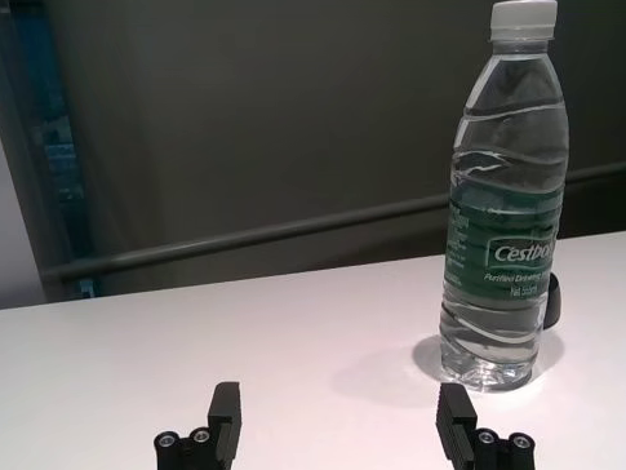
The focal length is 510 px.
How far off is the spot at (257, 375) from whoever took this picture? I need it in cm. approx. 34.9 cm
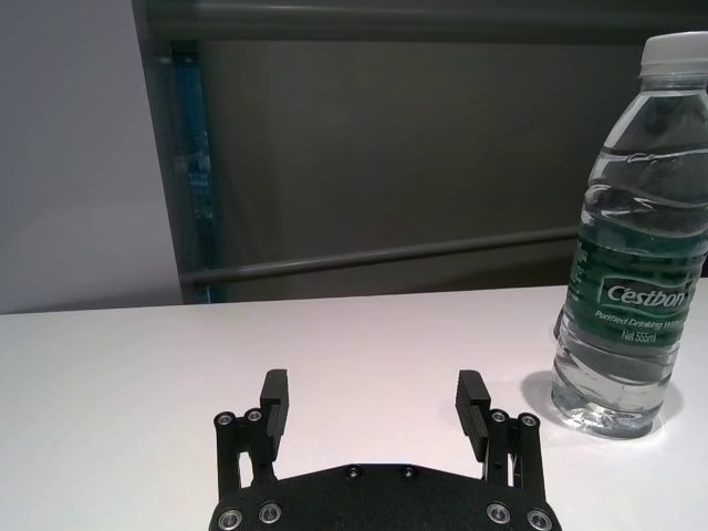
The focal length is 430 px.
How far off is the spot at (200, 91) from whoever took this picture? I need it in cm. approx. 74.4 cm
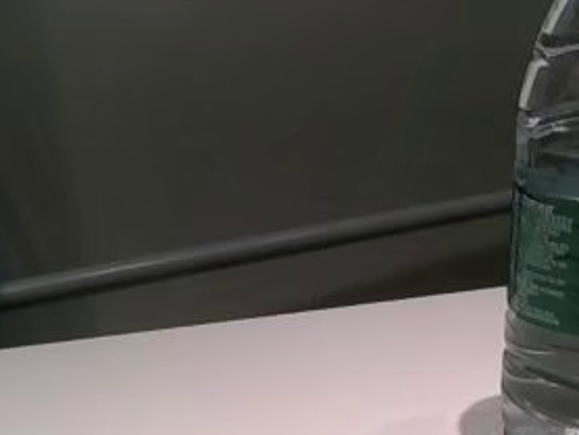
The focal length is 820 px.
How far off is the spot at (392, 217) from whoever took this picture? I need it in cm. approx. 83.5 cm
